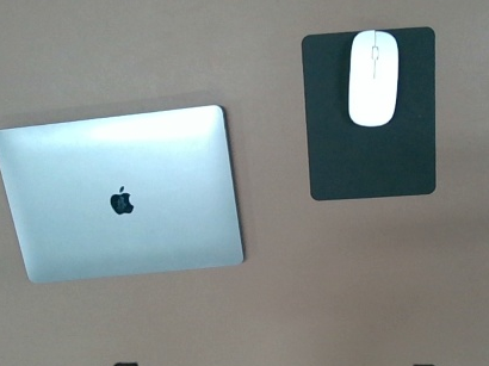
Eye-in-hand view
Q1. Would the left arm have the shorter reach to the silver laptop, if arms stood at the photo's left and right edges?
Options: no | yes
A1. yes

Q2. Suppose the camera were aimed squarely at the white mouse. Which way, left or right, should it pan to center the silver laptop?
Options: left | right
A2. left

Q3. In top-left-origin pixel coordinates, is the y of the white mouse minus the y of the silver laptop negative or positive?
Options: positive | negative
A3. negative

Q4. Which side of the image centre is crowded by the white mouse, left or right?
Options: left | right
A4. right

